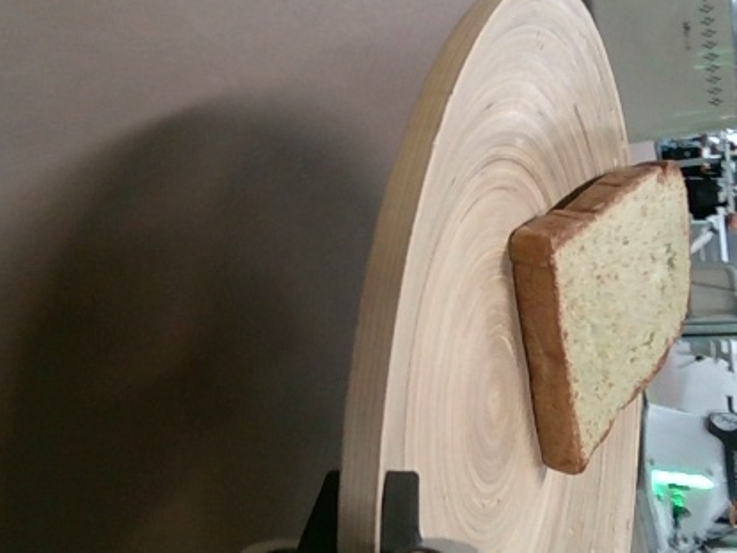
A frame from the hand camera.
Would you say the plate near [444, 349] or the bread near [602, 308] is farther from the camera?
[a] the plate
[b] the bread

[b]

